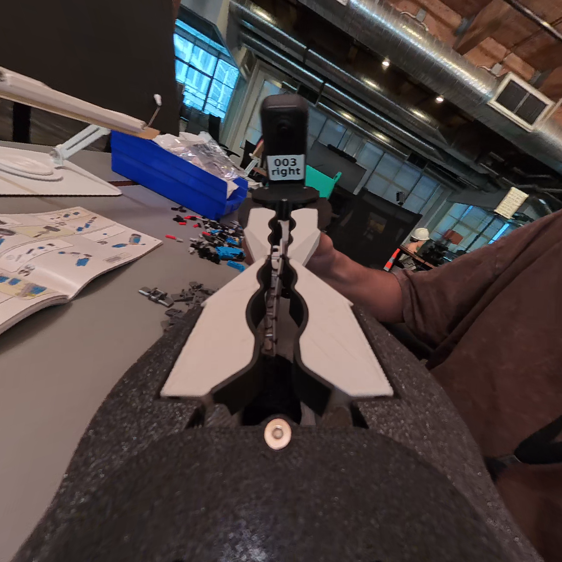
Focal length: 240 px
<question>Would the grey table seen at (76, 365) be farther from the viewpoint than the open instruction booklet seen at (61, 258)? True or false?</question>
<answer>false</answer>
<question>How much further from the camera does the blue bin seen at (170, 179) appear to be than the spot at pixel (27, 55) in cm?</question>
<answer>With the spot at pixel (27, 55) set to zero depth, the blue bin seen at (170, 179) sits at 28.7 cm.</answer>
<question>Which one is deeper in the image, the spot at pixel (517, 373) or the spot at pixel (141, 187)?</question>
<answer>Looking at the spot at pixel (141, 187) and the spot at pixel (517, 373), the one further back is the spot at pixel (141, 187).</answer>
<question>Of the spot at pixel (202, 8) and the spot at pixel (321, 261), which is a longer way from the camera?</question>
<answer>Between the spot at pixel (202, 8) and the spot at pixel (321, 261), the one lying at greater depth is the spot at pixel (202, 8).</answer>
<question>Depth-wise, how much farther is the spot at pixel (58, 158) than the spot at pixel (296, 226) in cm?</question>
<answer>From the camera, the spot at pixel (58, 158) is more distant than the spot at pixel (296, 226) by 22.6 cm.</answer>
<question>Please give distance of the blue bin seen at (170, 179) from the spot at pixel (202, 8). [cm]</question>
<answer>A string stretched from the blue bin seen at (170, 179) to the spot at pixel (202, 8) would measure 568.6 cm.</answer>
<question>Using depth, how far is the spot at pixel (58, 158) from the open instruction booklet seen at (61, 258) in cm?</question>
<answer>Going straight from the spot at pixel (58, 158) to the open instruction booklet seen at (61, 258) covers 33.1 cm.</answer>
